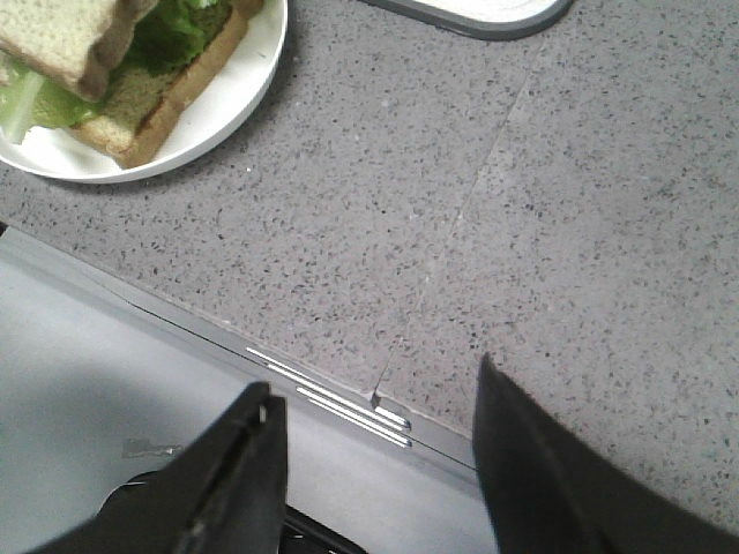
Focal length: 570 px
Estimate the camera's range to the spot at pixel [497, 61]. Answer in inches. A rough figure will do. 12 inches
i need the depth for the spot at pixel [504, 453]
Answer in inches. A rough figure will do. 3 inches
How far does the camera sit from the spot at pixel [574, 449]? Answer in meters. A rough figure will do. 0.08 meters
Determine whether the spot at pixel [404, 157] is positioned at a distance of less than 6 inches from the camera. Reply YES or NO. NO
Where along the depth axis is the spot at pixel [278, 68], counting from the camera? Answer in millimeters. 315 millimeters
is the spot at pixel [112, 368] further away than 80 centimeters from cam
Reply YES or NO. YES
